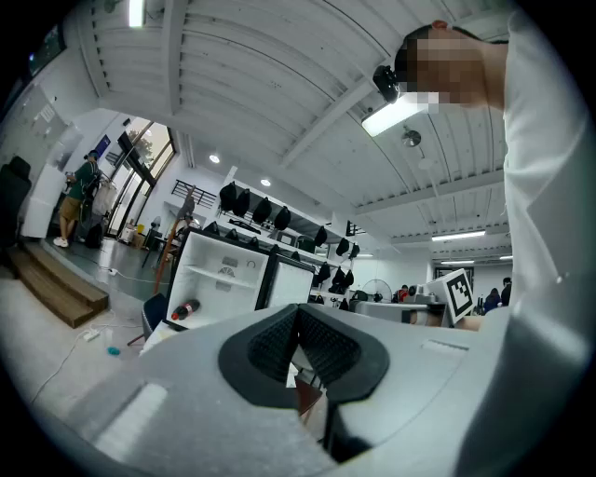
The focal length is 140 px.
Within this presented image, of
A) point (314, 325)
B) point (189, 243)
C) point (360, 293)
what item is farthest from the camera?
point (360, 293)

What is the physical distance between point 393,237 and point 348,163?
3.25 metres

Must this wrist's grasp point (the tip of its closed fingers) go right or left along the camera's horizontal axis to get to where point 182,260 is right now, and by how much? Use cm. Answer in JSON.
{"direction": "left", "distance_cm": 51.3}

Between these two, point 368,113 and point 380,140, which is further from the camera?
point 380,140

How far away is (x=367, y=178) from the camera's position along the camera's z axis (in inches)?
83.92

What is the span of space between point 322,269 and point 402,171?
6.206 feet

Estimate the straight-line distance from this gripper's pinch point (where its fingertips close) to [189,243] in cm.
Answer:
65.4

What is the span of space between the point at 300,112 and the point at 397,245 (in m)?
4.50

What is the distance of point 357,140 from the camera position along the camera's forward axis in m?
1.53

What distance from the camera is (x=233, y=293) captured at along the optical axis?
72.8 cm

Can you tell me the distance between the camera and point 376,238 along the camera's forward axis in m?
3.64

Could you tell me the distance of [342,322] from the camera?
0.07 metres

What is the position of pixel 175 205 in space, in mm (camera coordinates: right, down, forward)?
(-5128, -1220, 4819)

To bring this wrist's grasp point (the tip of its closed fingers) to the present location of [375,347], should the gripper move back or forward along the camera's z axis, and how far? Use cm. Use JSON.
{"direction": "back", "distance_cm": 6.3}

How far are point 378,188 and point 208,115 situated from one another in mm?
3001

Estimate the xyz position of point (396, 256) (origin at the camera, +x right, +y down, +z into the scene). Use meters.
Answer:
(3.690, 0.835, 4.531)

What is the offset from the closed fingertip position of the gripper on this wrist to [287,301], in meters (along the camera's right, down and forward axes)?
(-0.056, 0.298, 0.579)

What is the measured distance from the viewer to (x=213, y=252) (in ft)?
2.41

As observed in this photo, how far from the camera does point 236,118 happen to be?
5.011 ft

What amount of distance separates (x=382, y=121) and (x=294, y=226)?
1.66 m

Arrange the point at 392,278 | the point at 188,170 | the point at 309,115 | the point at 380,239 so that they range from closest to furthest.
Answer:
1. the point at 309,115
2. the point at 380,239
3. the point at 392,278
4. the point at 188,170

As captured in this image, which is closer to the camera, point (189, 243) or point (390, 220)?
point (189, 243)

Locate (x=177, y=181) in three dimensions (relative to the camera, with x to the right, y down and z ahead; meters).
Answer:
(-5.373, -2.395, 4.999)

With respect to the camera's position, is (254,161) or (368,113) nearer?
(368,113)

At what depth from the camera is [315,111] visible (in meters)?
1.31

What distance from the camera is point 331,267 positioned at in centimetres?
193.6

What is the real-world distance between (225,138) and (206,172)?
202.96 inches
